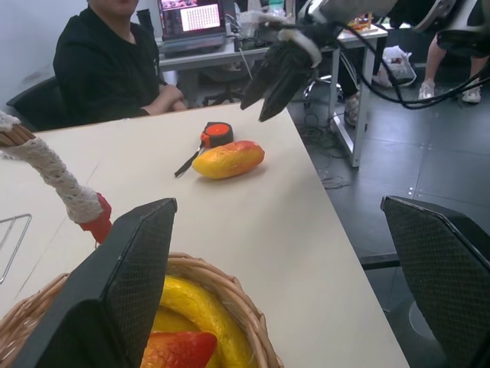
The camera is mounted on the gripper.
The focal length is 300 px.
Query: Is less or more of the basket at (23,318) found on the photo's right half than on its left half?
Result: less
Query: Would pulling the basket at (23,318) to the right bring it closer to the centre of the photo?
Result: yes
